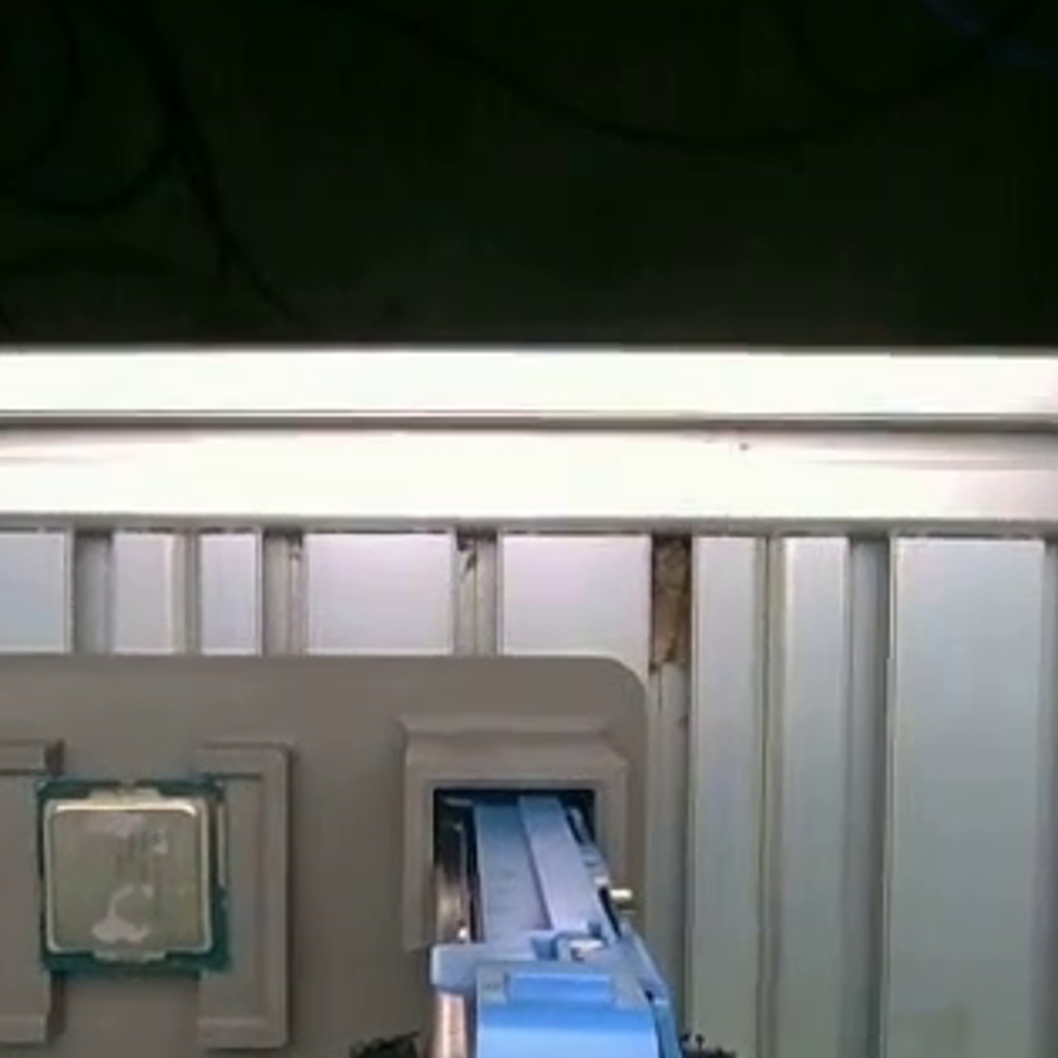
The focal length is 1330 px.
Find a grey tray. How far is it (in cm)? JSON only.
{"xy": [307, 713], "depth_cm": 26.5}
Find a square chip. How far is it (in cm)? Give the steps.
Location: (129, 874)
Edges: (132, 784), (132, 968)
Span in pixels = 968 − 784 = 184 px
True span ≈ 3.6 cm
Distance = focal length × true span ÷ span in pixels = 1330 × 3.6 ÷ 184 = 26.0 cm
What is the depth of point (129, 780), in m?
0.263
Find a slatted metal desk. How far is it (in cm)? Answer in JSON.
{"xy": [1012, 821], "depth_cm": 26.9}
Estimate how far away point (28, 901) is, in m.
0.261
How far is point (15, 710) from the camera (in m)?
0.266
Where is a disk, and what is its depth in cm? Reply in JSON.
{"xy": [549, 1039], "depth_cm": 12.8}
